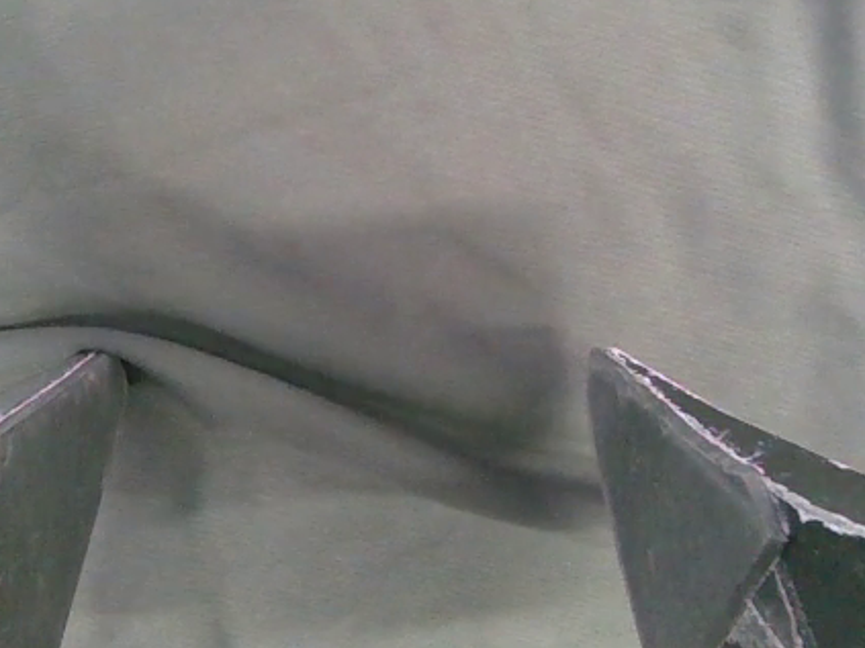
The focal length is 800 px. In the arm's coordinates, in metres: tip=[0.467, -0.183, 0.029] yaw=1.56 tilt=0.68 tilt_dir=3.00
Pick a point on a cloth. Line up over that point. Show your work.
Cloth: pixel (383, 43)
Spot straight below the gripper: (347, 345)
Gap right in the picture ≈ 0.007 m
Gap up in the picture ≈ 0.058 m
Picture right, in the arm's axes = (cos(yaw), sin(yaw)) = (cos(1.56), sin(1.56)) = (0.011, 1.000)
Picture up, in the arm's axes = (-sin(yaw), cos(yaw)) = (-1.000, 0.011)
Move = gap right × picture right + gap up × picture up = 0.007 × (0.011, 1.000) + 0.058 × (-1.000, 0.011) = (-0.058, 0.008) m
Goal = tip + move = (0.467, -0.183) + (-0.058, 0.008) = (0.409, -0.175) m
Distance to move = √((-0.058)² + 0.008²) = 0.059 m
Lined up before moving (within 0.02 m)? 0.059 ≥ 0.02, so no
